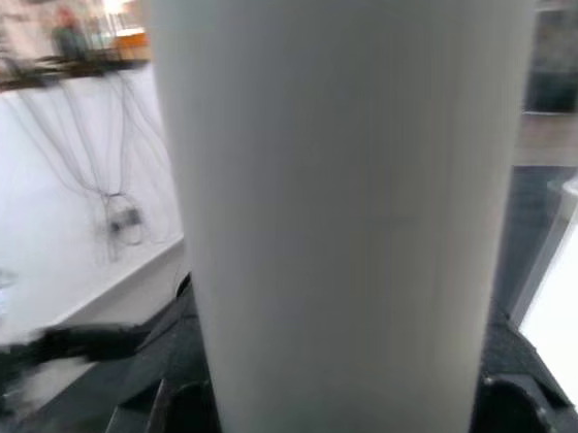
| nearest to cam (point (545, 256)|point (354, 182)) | point (354, 182) |
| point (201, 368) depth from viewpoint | 2.5 inches |
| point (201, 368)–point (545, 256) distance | 15.3 inches |
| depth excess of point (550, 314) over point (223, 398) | 9.0 inches |
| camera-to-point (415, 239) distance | 2.2 inches |
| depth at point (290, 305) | 2.3 inches |
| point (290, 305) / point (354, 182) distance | 0.8 inches |
